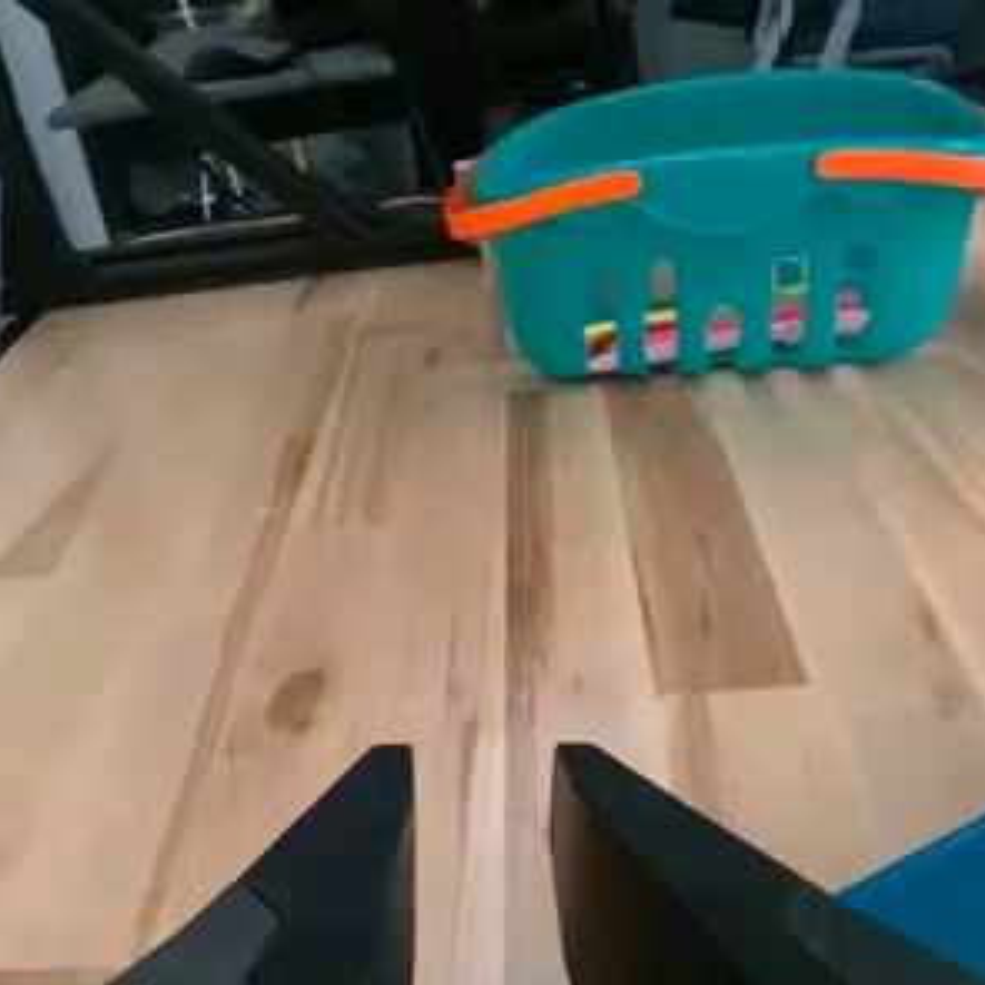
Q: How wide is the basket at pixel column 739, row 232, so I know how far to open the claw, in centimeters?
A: 21.2 centimeters.
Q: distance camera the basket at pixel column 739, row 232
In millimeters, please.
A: 448 millimeters.
